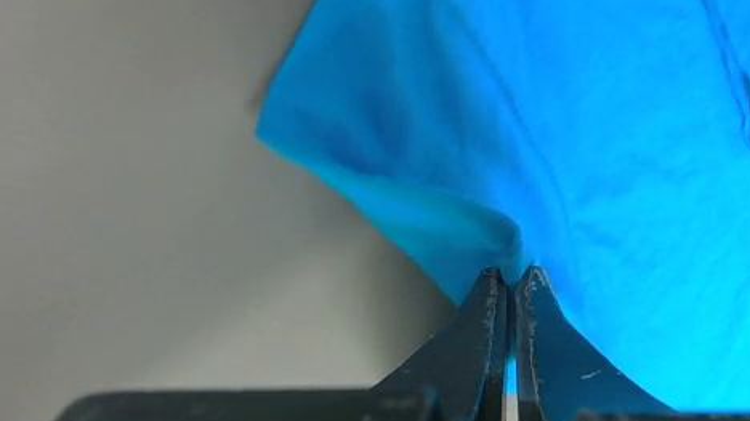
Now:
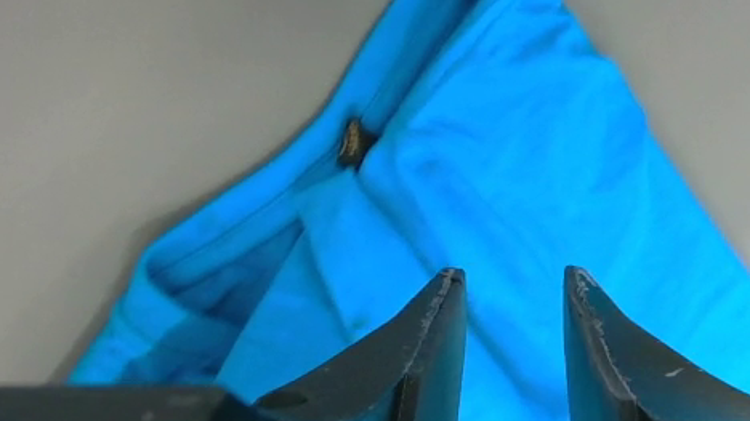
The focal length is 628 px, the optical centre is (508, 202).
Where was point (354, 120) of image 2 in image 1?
out of view
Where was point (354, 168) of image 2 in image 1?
out of view
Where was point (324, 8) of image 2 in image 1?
out of view
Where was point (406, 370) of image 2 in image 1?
on the gripper
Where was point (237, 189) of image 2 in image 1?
out of view
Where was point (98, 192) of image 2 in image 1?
out of view
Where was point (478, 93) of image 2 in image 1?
out of view
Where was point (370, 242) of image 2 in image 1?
out of view
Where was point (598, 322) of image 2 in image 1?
on the gripper
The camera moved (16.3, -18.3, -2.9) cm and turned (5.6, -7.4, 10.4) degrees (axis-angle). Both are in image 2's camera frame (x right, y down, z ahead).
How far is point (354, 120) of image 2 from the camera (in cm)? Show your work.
Match in image 1: out of view, so can't triangulate
Estimated depth ≈ 22.3 cm
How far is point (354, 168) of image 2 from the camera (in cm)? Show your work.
Match in image 1: out of view, so can't triangulate
Estimated depth ≈ 22.7 cm
